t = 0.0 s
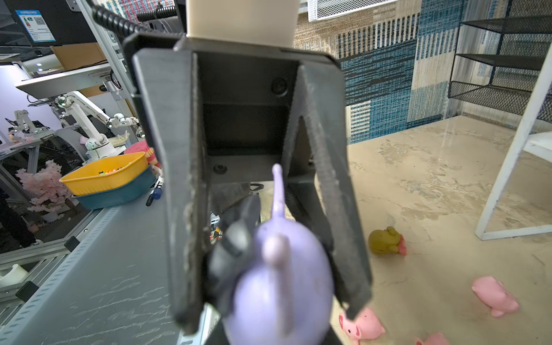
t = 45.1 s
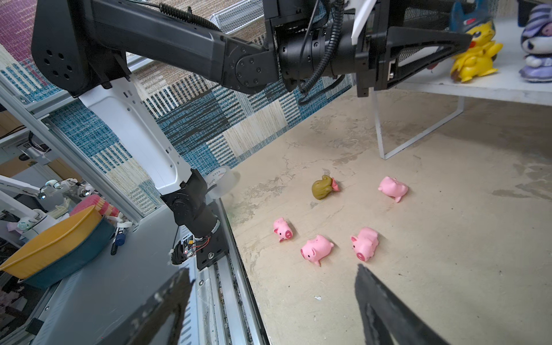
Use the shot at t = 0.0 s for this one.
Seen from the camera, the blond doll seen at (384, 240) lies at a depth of 31 cm.
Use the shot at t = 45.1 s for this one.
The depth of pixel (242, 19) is 61 cm.
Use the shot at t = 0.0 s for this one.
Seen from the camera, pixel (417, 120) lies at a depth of 72 cm.
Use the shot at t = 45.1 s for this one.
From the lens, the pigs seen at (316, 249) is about 30 cm away.
